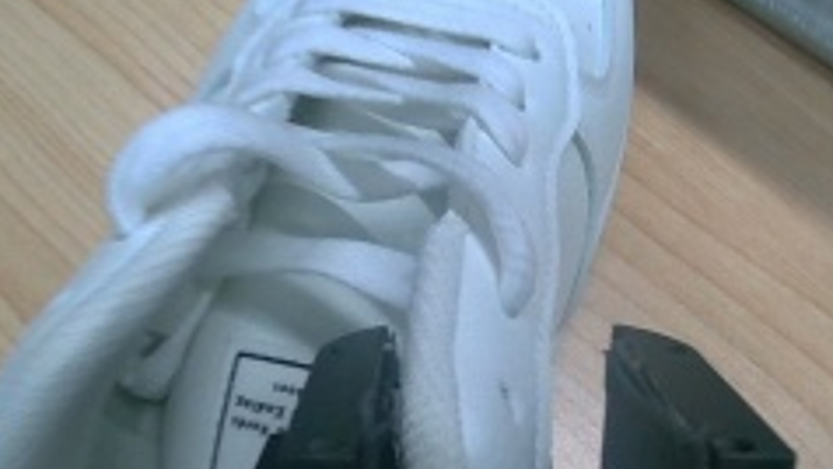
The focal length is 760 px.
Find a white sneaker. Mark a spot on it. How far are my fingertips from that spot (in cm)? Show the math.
Where the fingertips would meet: at (496, 389), depth ≈ 11.2 cm
White sneaker: at (372, 180), depth ≈ 12.4 cm
Ahead = object depth − fingertip depth = 12.4 − 11.2 = 1.2 cm
Right of the fingertips ≈ -1.9 cm
Down from the fingertips ≈ -3.3 cm
Total distance = √(ahead² + right² + down²) = √(1.2² + (-1.9)² + (-3.3)²) = 4.0 cm
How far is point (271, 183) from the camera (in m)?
0.127
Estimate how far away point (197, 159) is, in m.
0.108
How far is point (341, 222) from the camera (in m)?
0.126
